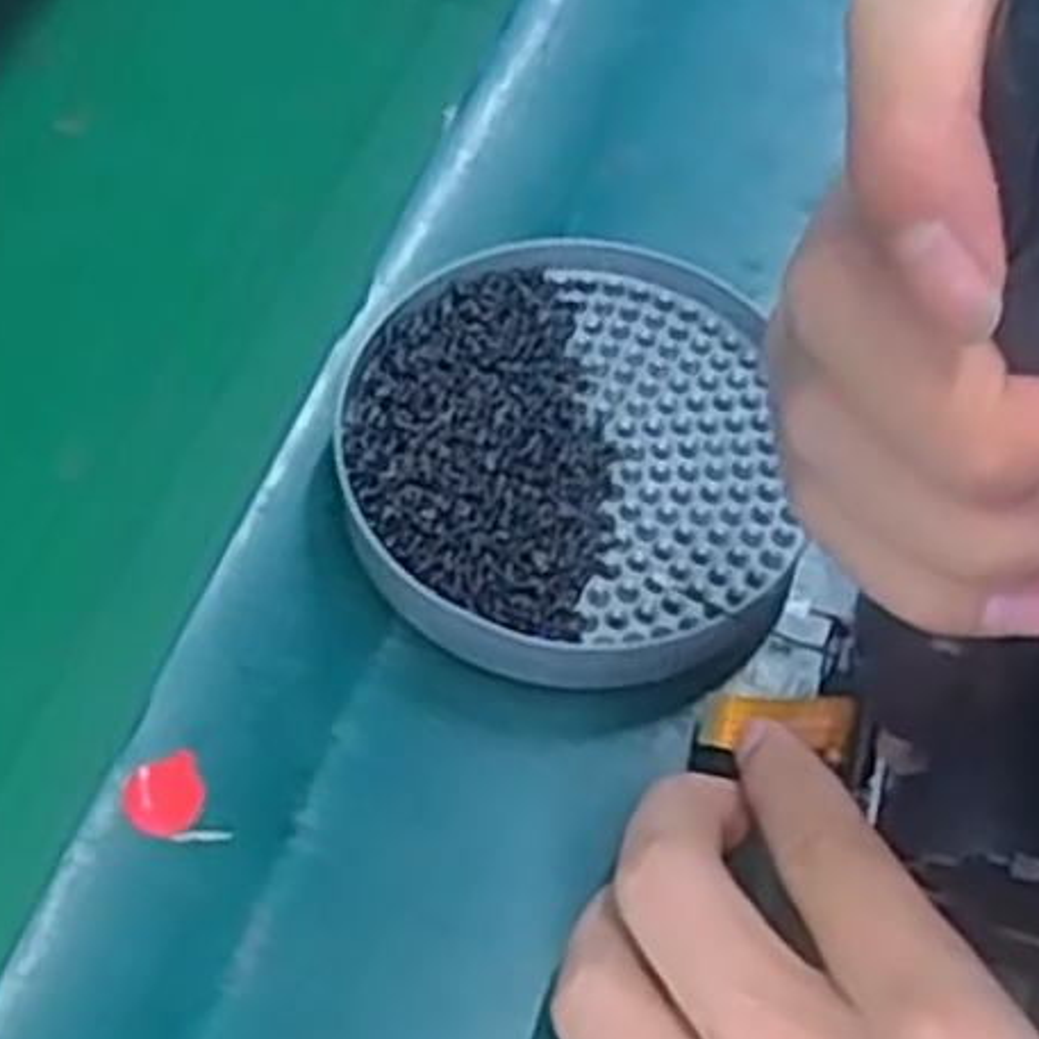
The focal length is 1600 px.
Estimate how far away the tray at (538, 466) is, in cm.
38.3
